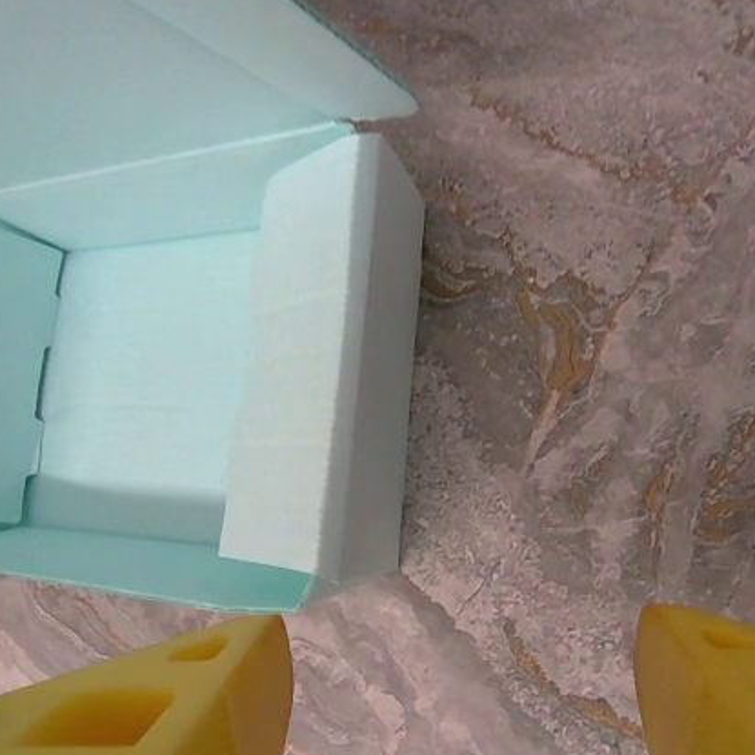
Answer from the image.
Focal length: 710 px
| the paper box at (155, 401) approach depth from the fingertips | 13.2 centimeters |
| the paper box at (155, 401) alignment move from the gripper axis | Left 9.6 centimeters; down 3.2 centimeters |
